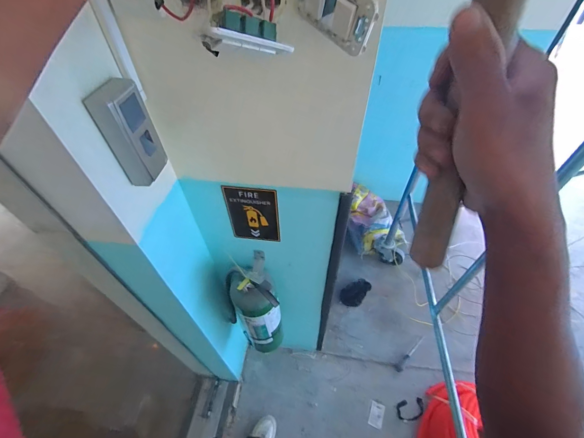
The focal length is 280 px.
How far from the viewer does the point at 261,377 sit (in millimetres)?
1334

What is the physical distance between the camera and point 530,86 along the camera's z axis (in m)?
0.15

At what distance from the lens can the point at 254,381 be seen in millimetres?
1321

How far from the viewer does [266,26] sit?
326 mm

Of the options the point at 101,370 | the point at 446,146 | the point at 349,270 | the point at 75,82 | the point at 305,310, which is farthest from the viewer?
the point at 349,270

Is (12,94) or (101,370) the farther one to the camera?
(101,370)

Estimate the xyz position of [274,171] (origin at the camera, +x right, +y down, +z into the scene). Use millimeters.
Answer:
(-39, -103, 615)

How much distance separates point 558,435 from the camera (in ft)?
0.69

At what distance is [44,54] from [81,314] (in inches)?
57.67

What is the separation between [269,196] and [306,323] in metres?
0.72

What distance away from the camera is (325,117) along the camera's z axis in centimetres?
49.6

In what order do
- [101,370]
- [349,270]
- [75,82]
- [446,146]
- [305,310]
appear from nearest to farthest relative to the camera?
[446,146] < [75,82] < [305,310] < [101,370] < [349,270]

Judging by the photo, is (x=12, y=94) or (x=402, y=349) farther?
(x=402, y=349)

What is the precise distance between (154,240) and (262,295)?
0.33m

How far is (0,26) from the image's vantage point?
164 mm

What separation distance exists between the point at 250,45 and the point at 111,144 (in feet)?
0.85

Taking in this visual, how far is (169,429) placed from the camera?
1.21 metres

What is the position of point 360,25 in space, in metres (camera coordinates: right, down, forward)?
(0.076, -0.214, 0.310)

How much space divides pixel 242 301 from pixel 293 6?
2.231 feet

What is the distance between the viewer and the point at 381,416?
1.24m

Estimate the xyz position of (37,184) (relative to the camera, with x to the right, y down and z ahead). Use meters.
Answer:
(-0.391, -0.053, 0.431)

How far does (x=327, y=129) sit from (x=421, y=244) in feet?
1.09

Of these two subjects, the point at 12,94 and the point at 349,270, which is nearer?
the point at 12,94
